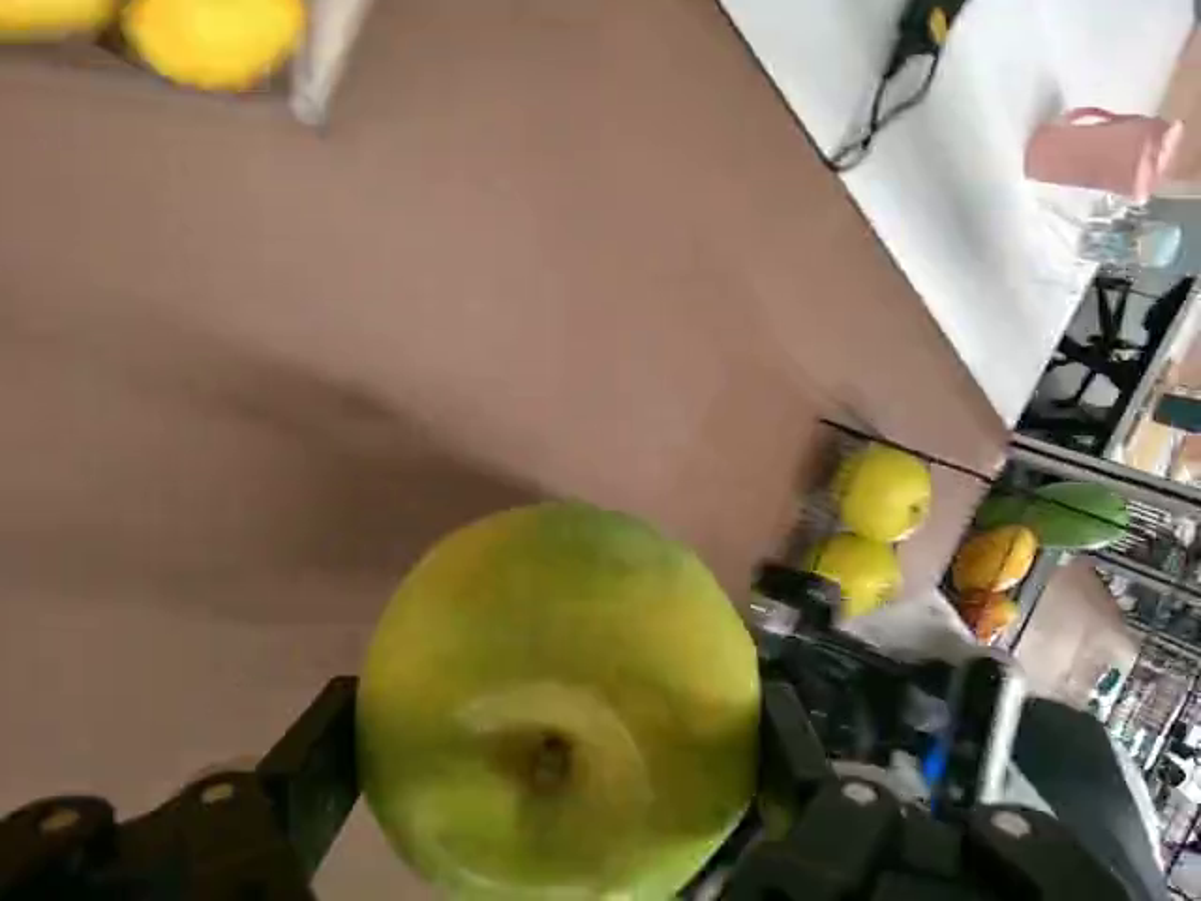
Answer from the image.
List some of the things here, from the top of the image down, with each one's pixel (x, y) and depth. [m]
pink pitcher: [1085, 147], 0.907 m
yellow lemon: [884, 492], 0.811 m
green mango: [1063, 515], 0.742 m
yellow lemon: [867, 573], 0.828 m

